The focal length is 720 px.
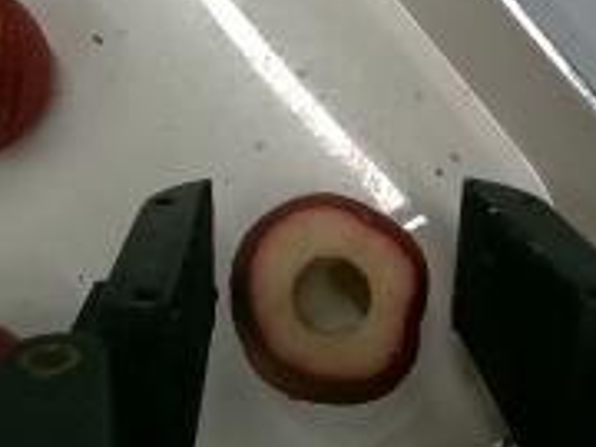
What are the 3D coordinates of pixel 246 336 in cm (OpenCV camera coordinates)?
(-0.7, 1.6, 10.4)

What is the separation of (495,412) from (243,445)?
0.041m

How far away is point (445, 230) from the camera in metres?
0.121

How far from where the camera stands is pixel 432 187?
0.122 m

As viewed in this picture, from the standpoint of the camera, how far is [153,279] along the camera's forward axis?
74mm

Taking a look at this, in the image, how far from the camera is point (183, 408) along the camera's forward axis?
3.02 inches

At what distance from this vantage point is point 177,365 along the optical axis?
0.073 m

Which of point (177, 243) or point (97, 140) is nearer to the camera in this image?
point (177, 243)

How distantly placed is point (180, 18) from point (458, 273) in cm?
6.9

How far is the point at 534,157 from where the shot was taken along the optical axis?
0.391 ft

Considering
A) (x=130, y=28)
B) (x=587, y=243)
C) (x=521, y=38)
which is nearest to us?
(x=587, y=243)

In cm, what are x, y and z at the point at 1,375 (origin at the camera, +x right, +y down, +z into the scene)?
(-2.6, 1.4, 6.4)

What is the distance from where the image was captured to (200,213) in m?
0.093

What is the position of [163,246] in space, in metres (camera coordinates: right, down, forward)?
(-0.015, 0.003, 0.081)

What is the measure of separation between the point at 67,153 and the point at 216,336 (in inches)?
1.65

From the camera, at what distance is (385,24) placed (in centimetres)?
12.6

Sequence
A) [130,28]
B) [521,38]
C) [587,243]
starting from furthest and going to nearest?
[130,28] → [521,38] → [587,243]

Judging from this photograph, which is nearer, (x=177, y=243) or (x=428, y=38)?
(x=177, y=243)

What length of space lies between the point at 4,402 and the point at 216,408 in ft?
0.206

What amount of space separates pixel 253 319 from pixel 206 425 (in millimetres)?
28

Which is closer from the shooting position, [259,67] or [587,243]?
[587,243]

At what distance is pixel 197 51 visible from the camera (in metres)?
0.128

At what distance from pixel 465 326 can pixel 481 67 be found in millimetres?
47
